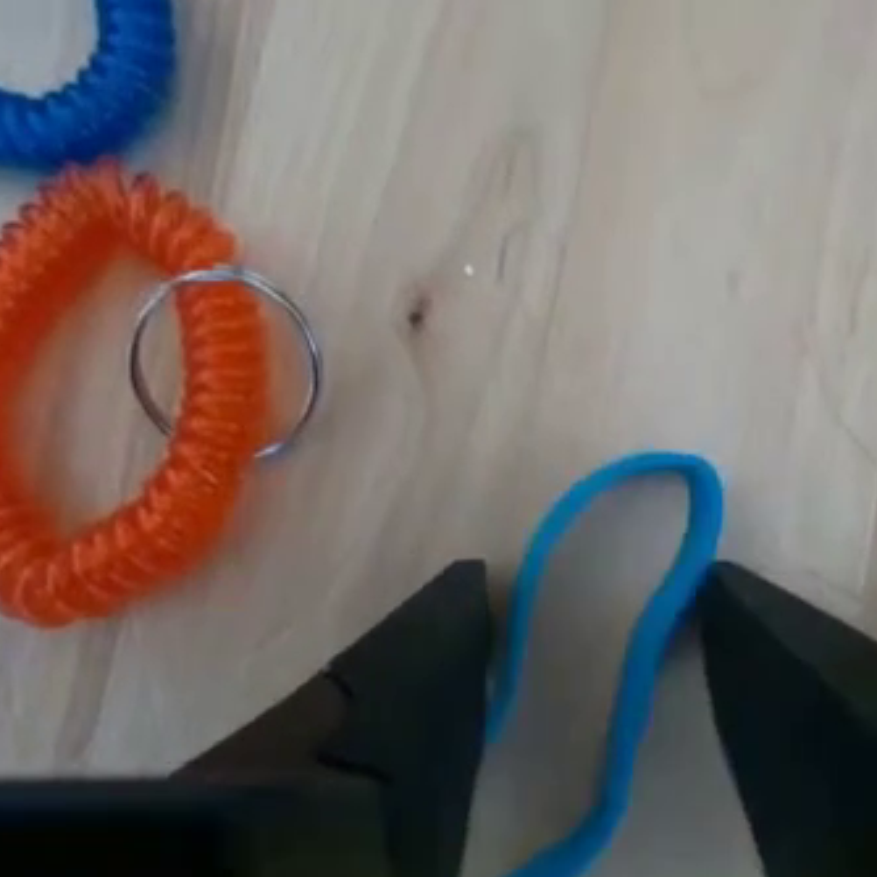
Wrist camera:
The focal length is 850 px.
If the orange coil at (82, 395) slid sideways at a constant speed, which way, right or left, would get it out of the photo later? Right
Is the claim 'the orange coil at (82, 395) is not on the left side of the photo' correct? No
